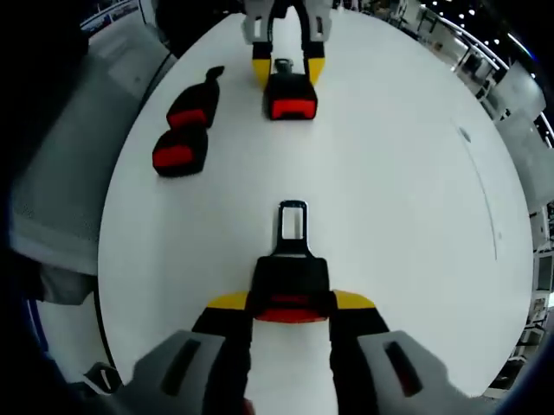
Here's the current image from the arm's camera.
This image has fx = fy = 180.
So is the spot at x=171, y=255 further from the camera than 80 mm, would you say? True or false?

True

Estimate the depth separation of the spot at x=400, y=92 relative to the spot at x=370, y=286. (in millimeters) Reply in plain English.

90 mm behind.

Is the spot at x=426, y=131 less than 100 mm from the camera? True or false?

False

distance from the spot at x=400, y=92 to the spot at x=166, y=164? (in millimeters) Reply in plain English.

Somewhere around 364 mm.

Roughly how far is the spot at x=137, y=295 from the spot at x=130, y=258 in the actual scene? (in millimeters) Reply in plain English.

I get 37 mm.

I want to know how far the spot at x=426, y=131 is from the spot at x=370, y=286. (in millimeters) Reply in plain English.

That's roughly 242 mm.

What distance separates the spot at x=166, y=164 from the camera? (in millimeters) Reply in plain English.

Looks like 137 mm.

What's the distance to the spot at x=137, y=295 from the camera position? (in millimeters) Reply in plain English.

Looks like 120 mm.

